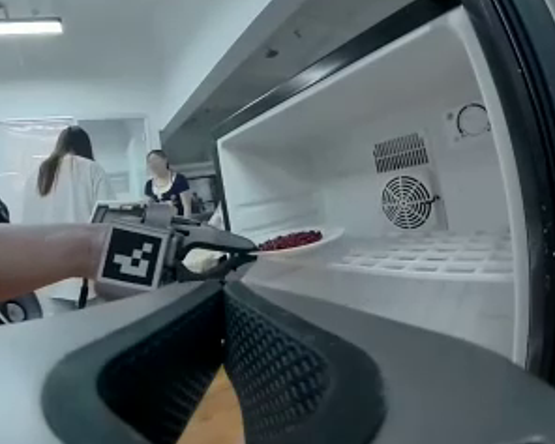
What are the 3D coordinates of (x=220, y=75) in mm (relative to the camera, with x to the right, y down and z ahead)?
(-459, -1219, 2117)

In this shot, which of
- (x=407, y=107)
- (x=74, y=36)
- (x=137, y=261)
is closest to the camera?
(x=137, y=261)

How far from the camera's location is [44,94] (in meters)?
2.46

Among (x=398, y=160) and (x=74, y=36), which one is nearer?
(x=398, y=160)

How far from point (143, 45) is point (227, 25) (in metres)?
2.19

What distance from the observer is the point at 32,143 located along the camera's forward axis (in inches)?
99.18

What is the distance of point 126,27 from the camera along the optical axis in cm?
271.3

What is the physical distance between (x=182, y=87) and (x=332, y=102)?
2761 millimetres

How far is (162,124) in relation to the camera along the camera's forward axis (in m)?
3.34

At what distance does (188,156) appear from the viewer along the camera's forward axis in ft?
14.88

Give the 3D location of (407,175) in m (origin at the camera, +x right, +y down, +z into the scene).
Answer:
(0.197, -0.063, 0.415)

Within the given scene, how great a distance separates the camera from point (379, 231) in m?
0.48

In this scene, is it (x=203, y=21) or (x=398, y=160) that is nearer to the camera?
(x=398, y=160)

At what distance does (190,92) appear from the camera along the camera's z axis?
2423mm

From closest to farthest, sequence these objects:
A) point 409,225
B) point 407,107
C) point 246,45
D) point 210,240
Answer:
point 210,240
point 407,107
point 409,225
point 246,45

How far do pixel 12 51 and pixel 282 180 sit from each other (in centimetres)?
402.6

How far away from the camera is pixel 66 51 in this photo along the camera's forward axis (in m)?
2.47

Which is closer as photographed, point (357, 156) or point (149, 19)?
point (357, 156)

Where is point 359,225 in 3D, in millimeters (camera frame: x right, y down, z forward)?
(144, 9, 513)

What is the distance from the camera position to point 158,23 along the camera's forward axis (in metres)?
2.71

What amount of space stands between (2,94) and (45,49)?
0.80 metres

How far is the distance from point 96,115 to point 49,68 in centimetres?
88.5

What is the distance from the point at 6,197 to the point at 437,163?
3.97m
